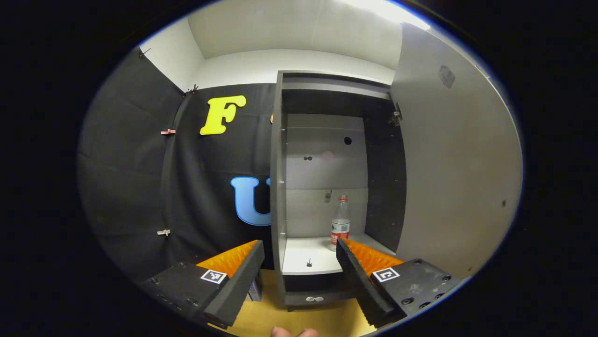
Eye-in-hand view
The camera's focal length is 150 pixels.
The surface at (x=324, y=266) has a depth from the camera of three hundred fifty-seven millimetres.
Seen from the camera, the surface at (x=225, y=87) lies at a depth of eight hundred eighteen millimetres.
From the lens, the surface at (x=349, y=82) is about three hundred seventy-one millimetres away.
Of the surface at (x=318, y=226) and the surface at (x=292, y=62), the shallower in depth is the surface at (x=318, y=226).
